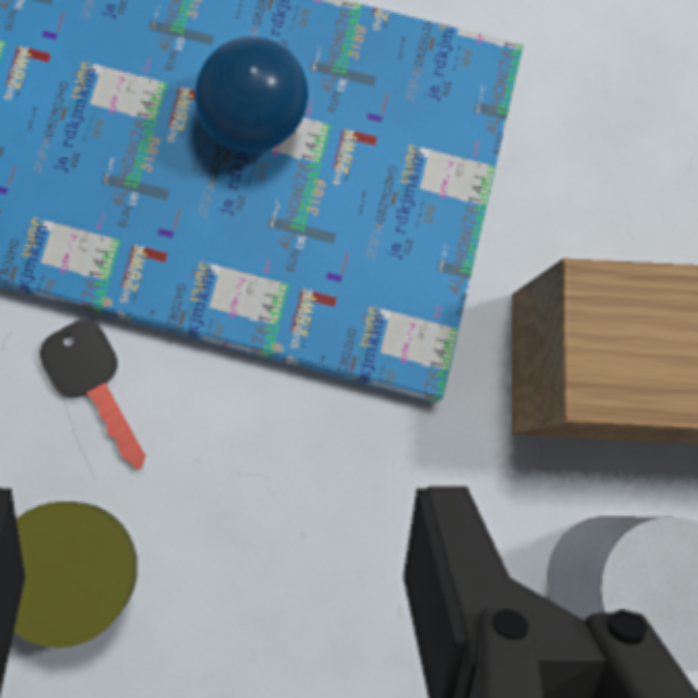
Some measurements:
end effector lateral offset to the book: left: 8 mm
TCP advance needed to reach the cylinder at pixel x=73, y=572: 106 mm
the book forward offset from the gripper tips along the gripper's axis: 204 mm
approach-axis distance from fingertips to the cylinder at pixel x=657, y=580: 91 mm
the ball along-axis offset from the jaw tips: 198 mm
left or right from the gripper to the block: right
